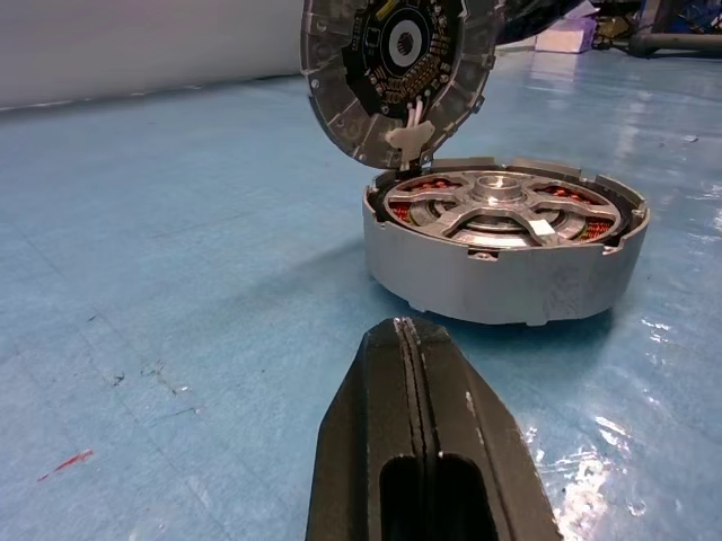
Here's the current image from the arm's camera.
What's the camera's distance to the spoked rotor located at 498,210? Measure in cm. ~14.5 cm.
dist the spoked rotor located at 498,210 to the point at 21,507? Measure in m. ~0.145 m.
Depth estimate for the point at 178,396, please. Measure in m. ~0.116 m.
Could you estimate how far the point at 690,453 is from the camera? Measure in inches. ~4.1 in.
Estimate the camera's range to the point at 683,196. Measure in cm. ~23.9 cm.
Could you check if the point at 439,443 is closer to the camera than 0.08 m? Yes.
